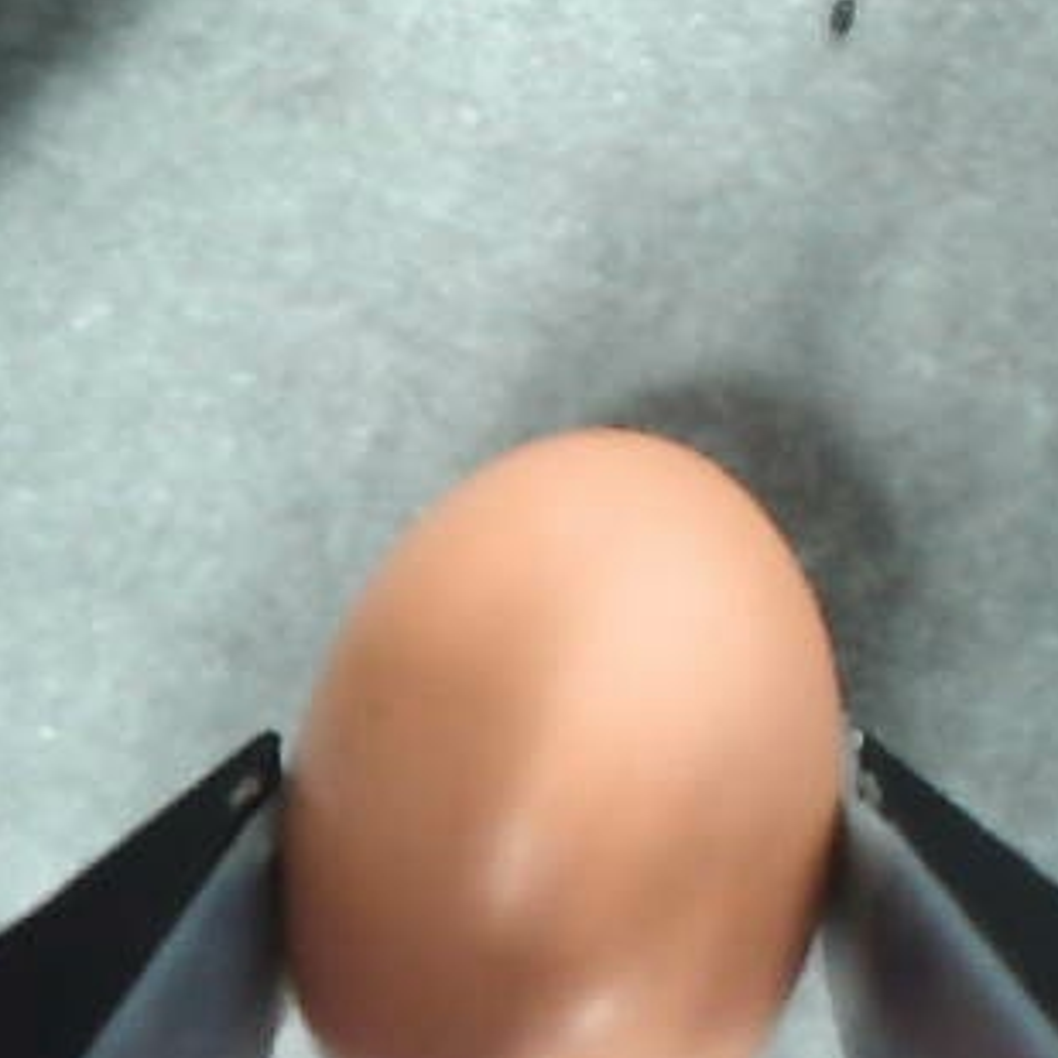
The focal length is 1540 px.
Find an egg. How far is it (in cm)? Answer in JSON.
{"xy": [556, 830], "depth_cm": 10.0}
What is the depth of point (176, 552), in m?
0.150
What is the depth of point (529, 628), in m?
0.107
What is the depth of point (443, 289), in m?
0.148
